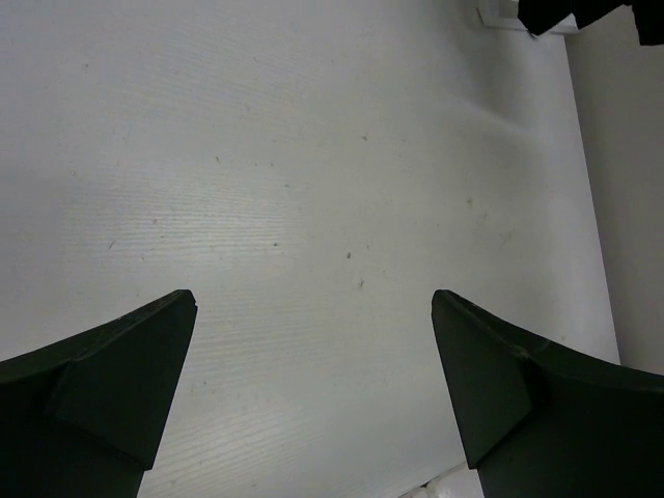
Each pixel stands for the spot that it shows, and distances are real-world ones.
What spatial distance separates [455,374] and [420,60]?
1.358 feet

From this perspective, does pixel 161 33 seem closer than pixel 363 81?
Yes

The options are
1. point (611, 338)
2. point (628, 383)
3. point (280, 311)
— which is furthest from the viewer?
point (611, 338)

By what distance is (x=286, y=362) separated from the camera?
293 mm

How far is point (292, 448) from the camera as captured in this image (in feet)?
0.938

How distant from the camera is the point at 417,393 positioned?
1.214 ft

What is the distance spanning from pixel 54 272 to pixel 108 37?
5.86 inches

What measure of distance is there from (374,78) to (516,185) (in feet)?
0.860

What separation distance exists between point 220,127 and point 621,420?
28.7cm

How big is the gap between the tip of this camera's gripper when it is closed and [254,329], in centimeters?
14.6

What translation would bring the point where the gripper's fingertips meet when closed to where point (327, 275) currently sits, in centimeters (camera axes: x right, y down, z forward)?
(0.0, 0.0, 17.7)

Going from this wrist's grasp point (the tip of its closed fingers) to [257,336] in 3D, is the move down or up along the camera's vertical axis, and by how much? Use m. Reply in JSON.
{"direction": "down", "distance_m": 0.041}

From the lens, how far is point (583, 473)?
0.218 feet

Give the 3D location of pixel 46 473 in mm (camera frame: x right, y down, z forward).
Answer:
(-52, 39, 72)

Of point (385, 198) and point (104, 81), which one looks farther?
point (385, 198)

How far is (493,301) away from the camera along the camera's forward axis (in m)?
0.467

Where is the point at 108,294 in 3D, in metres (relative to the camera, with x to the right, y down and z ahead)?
(-0.129, 0.022, 0.230)

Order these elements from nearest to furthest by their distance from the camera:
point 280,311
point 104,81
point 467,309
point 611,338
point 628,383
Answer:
1. point 628,383
2. point 467,309
3. point 104,81
4. point 280,311
5. point 611,338

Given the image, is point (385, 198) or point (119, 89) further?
point (385, 198)

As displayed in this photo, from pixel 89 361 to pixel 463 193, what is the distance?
17.15 inches

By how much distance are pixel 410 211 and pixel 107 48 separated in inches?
10.90

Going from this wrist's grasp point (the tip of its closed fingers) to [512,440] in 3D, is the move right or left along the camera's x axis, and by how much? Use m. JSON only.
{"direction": "right", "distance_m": 0.044}

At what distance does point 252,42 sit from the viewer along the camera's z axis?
12.42 inches

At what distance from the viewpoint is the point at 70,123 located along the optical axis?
0.230 m

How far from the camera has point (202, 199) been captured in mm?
272

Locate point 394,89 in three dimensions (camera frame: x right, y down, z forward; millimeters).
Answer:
(61, -168, 413)

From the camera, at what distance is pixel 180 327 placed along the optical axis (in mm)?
132
